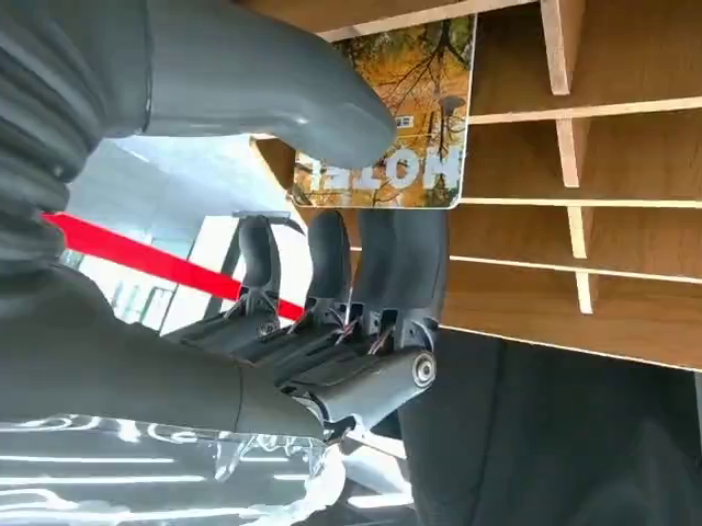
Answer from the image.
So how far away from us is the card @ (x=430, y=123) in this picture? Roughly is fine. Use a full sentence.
The distance between the camera and the card @ (x=430, y=123) comes out to 13 centimeters.
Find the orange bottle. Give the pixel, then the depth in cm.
This image doesn't seem to have an orange bottle in it.
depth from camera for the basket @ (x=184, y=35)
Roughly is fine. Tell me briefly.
I can't spot any basket.
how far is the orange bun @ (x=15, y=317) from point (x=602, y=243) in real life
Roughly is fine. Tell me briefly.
I don't see an orange bun.
